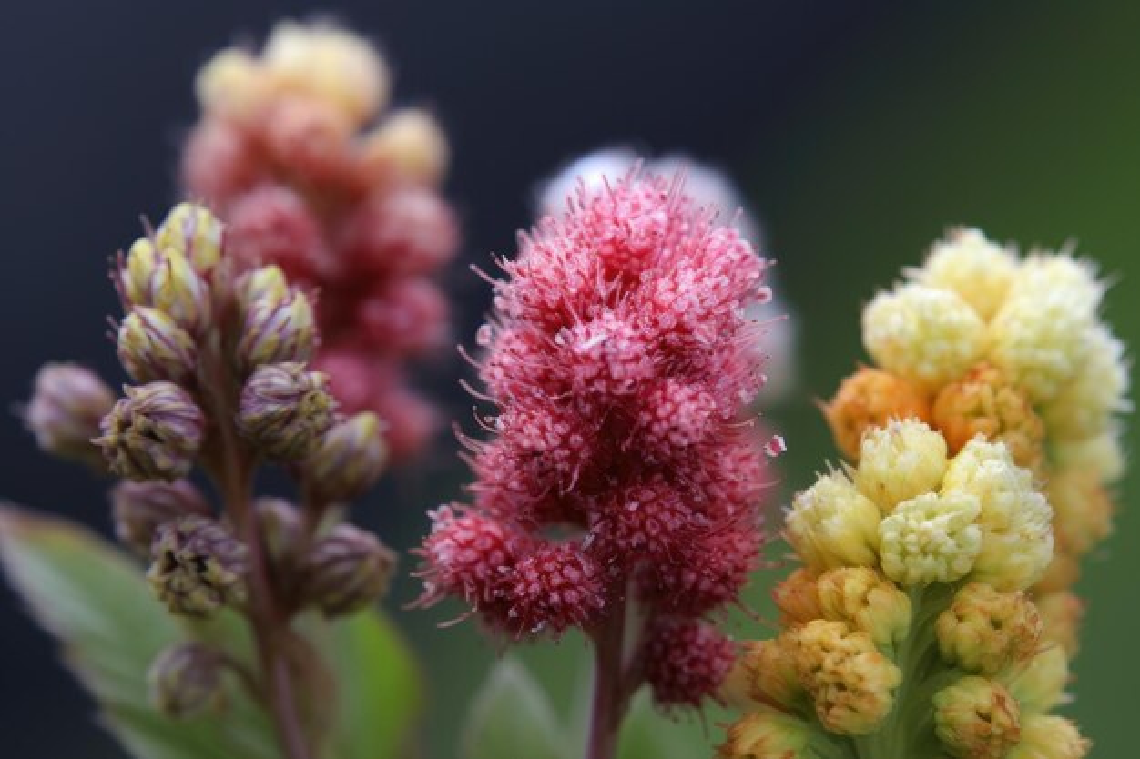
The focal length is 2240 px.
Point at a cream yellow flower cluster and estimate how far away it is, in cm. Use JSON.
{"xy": [1006, 383], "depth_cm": 10.1}
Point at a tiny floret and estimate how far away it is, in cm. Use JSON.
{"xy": [924, 333], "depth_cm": 10.0}
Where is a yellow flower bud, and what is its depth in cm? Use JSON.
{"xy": [1004, 516], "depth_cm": 9.3}
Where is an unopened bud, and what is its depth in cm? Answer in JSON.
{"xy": [152, 432], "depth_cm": 9.8}
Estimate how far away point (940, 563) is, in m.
0.093
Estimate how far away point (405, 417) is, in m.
0.129
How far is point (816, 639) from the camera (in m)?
0.093
